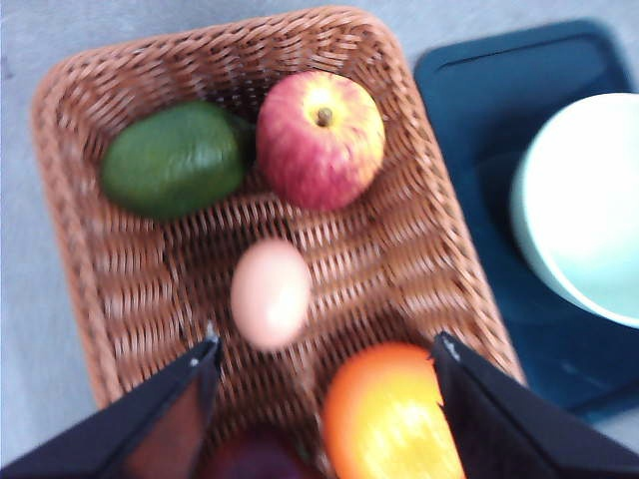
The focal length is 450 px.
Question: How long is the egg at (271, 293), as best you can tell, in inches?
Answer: It's 2.4 in long.

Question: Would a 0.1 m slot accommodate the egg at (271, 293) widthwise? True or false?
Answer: True.

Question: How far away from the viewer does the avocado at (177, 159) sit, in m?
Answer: 0.229 m or so.

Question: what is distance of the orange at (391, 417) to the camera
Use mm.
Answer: 217 mm or so.

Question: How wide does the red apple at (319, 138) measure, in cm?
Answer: Looks like 6.7 cm.

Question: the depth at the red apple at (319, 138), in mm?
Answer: I'd estimate 223 mm.

